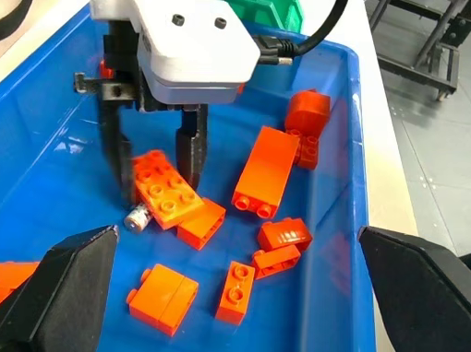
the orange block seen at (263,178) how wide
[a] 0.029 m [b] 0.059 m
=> [a]
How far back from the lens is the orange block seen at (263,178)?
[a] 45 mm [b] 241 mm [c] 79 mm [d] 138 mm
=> [b]
